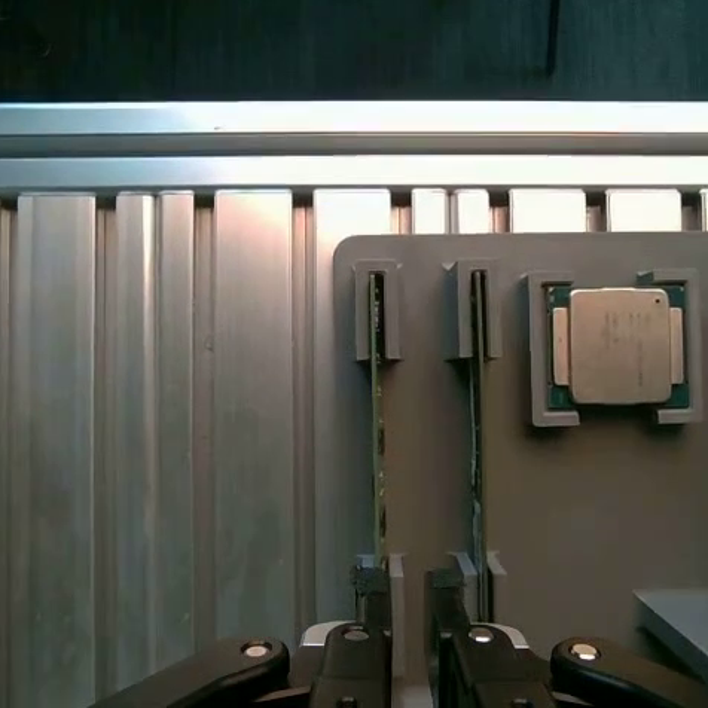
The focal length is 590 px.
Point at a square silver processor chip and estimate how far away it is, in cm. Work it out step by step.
Position in the image: (620, 327)
Endpoints: (620, 289), (620, 403)
Size in pixels = 403 - 289 = 114 px
Physical size ≈ 4.2 cm
Distance = focal length × physical size / size in pixels = 590 × 4.2 / 114 = 21.7 cm
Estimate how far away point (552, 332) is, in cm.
21.7
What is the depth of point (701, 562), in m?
0.228
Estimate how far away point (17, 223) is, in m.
0.236
